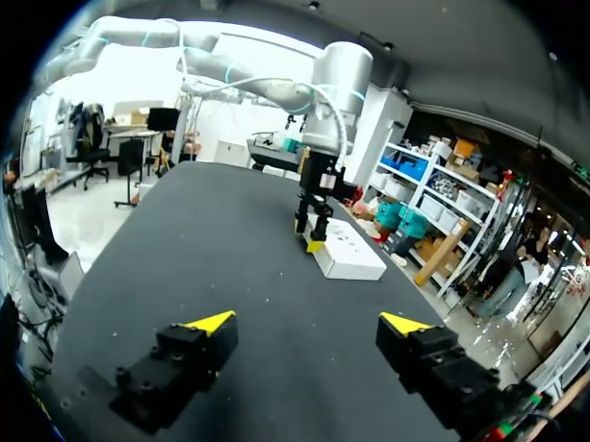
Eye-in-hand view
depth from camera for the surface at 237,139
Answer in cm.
Approximately 293.1 centimetres
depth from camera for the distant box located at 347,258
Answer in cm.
Approximately 38.1 centimetres
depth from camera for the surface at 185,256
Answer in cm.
Approximately 29.9 centimetres
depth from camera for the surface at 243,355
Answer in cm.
Approximately 18.8 centimetres
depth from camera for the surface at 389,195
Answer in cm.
Approximately 301.4 centimetres
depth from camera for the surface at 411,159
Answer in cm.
Approximately 297.6 centimetres
